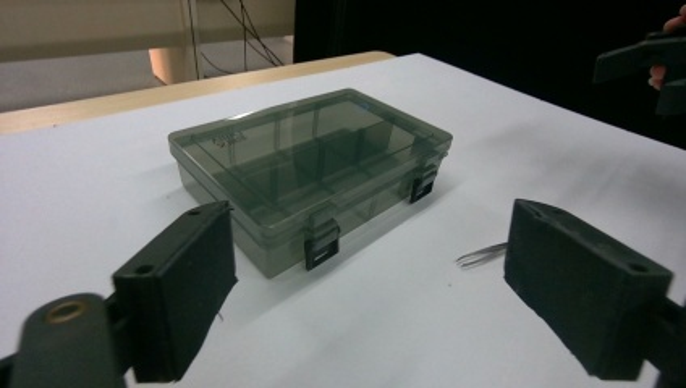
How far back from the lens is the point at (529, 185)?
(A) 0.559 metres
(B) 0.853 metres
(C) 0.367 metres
(C) 0.367 metres
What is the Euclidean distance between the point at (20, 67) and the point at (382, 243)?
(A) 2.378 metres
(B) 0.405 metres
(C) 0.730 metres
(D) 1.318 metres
(A) 2.378 metres
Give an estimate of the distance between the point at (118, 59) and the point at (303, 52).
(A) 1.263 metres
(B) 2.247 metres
(A) 1.263 metres
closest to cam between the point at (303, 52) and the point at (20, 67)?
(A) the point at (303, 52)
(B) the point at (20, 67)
(A) the point at (303, 52)
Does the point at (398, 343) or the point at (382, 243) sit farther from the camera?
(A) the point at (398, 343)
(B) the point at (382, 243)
(B) the point at (382, 243)
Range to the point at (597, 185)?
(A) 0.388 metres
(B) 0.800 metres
(A) 0.388 metres
